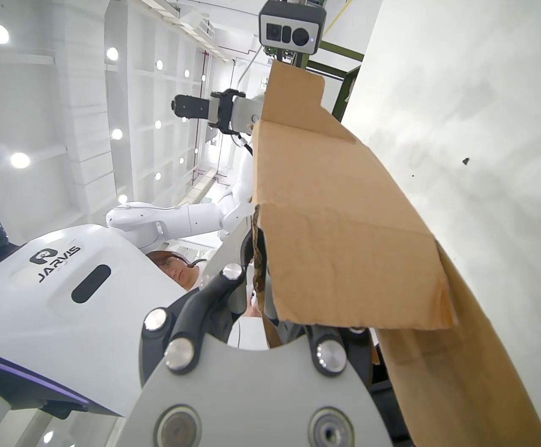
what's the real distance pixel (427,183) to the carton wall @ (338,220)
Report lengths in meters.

~0.273m

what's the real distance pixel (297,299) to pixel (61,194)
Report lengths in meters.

~4.951m

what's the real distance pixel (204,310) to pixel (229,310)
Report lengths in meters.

~0.014m

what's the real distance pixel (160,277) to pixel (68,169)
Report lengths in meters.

~4.613m

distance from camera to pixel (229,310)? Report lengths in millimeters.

~80mm

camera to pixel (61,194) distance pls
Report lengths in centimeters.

~338.7cm

